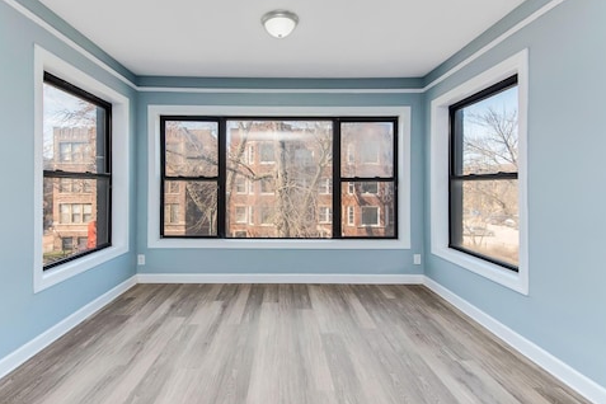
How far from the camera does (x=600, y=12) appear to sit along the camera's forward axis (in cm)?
203

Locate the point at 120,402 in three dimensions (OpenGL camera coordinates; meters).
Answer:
(-1.01, -1.09, -2.02)

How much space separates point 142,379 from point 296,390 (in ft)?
3.09

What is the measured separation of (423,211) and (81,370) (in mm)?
3677

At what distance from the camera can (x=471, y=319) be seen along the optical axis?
11.1 ft

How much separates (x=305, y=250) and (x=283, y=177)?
3.05 ft

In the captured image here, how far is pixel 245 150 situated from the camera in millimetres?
4463

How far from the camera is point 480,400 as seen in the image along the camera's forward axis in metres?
2.18

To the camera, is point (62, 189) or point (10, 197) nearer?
point (10, 197)

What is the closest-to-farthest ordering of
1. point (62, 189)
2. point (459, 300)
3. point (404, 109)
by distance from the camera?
point (62, 189)
point (459, 300)
point (404, 109)

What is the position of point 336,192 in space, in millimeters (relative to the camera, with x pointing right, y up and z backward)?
(391, 126, -4528)

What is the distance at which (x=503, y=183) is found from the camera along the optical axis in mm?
3213

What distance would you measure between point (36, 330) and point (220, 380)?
4.60 feet

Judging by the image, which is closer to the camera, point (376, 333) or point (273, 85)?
point (376, 333)

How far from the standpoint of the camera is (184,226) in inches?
174

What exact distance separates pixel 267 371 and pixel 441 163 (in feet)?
9.60

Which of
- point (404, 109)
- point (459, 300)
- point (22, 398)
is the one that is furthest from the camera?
point (404, 109)

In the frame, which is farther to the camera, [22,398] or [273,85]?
[273,85]

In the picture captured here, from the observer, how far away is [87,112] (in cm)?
337

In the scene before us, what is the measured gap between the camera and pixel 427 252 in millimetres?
4432

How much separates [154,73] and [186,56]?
2.48 feet

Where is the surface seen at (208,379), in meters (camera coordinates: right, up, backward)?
(-0.58, -1.07, -2.27)

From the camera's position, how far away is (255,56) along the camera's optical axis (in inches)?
138
